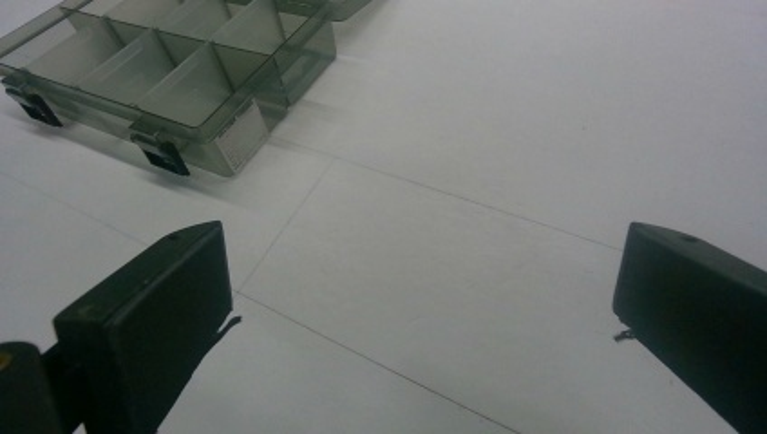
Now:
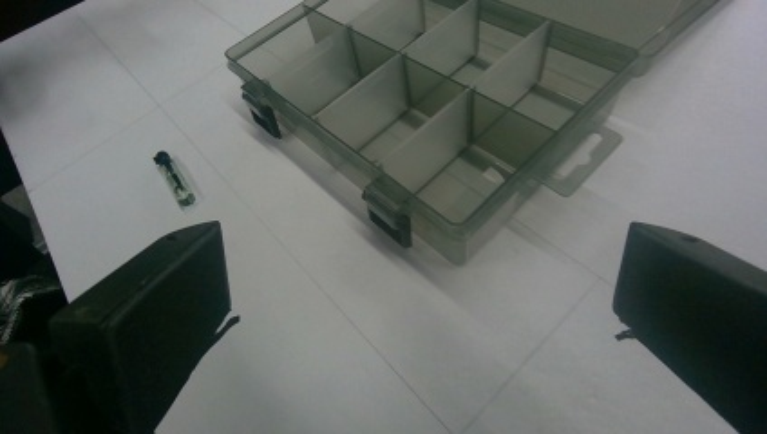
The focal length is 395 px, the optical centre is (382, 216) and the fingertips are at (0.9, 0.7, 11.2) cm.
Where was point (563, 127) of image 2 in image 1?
[275, 52]
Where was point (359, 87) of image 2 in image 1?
[116, 57]
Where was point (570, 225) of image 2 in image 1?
[314, 130]
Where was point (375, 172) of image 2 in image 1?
[135, 115]
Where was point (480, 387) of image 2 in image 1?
[253, 253]
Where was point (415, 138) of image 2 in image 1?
[167, 80]
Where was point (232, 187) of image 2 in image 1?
[15, 177]
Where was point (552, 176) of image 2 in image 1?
[297, 101]
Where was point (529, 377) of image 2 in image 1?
[289, 234]
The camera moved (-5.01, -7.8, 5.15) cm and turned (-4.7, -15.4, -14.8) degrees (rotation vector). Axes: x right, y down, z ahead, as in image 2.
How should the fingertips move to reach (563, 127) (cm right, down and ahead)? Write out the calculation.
Match in image 1: (275, 52)
Lens distortion: small
Without the rotation = (275, 52) rotated by (4.7, 15.4, 14.8) degrees = (431, 8)
Shift in x = 431 − 563 = -132 px
Pixels from centre = 431 − 382 = 49 px
Depth = (focal length × move right − pixels from centre × move ahead) ÷ shift = (395 × (-5.01) − 49 × 5.15) ÷ (-132) = (-1978.95 − 252.35) ÷ (-132) = -2231.3 ÷ (-132) = 16.9 cm
Right of the camera = (x − centre x) × depth ÷ focal length = (563 − 382) × 16.9 ÷ 395 = 7.7 cm
Down from the camera = (y − centre y) × depth ÷ focal length = (127 − 216) × 16.9 ÷ 395 = -3.8 cm
Offset = (right, down, depth) − fingertips = (7.7, -3.8, 16.9) − (0.9, 0.7, 11.2) = (6.8, -4.5, 5.7) cm
Between the fingers? no
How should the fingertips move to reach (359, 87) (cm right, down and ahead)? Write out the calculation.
Match in image 1: (116, 57)
Lens distortion: small
Without the rotation = (116, 57) rotated by (4.7, 15.4, 14.8) degrees = (288, -6)
Shift in y = -6 − 87 = -93 px
Pixels from centre = -6 − 216 = -222 px
Depth = (focal length × move down − pixels from centre × move ahead) ÷ shift = (395 × (-7.8) − (-222) × 5.15) ÷ (-93) = (-3081 − (-1143.3)) ÷ (-93) = -1937.7 ÷ (-93) = 20.8 cm
Right of the camera = (x − centre x) × depth ÷ focal length = (359 − 382) × 20.8 ÷ 395 = -1.2 cm
Down from the camera = (y − centre y) × depth ÷ focal length = (87 − 216) × 20.8 ÷ 395 = -6.8 cm
Offset = (right, down, depth) − fingertips = (-1.2, -6.8, 20.8) − (0.9, 0.7, 11.2) = (-2.1, -7.5, 9.6) cm
Between the fingers? no
